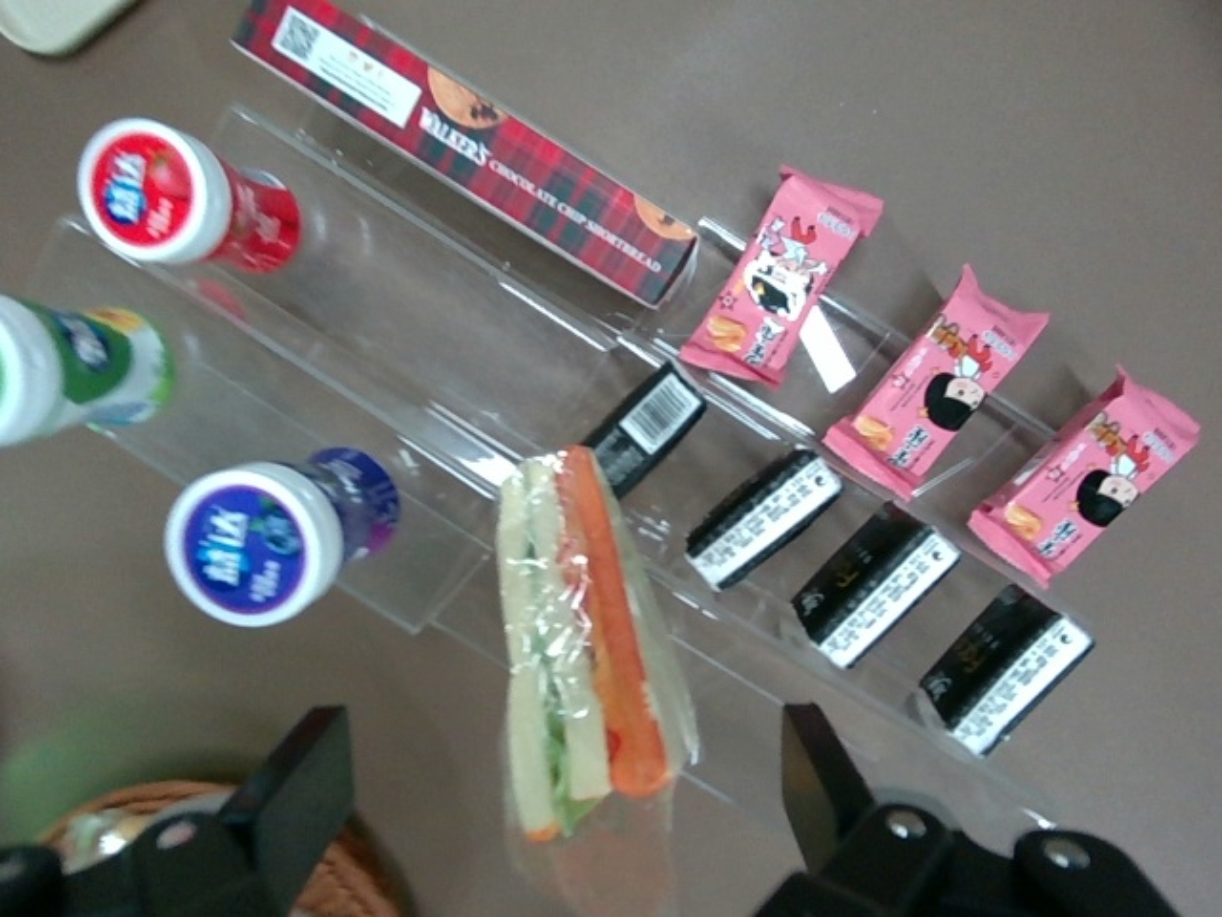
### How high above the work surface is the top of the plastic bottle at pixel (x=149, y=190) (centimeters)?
Its top is 17.3cm up.

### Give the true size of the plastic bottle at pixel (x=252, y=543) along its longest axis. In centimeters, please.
Estimated 9.1cm.

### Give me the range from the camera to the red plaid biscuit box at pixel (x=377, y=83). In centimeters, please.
34.0cm.

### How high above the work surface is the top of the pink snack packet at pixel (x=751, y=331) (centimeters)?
Its top is 7.0cm up.

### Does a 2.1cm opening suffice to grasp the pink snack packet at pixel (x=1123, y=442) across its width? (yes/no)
no

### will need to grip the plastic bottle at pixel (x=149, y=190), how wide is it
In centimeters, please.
Probably around 5.0cm.

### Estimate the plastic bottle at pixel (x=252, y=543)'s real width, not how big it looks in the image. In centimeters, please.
Somewhere near 5.2cm.

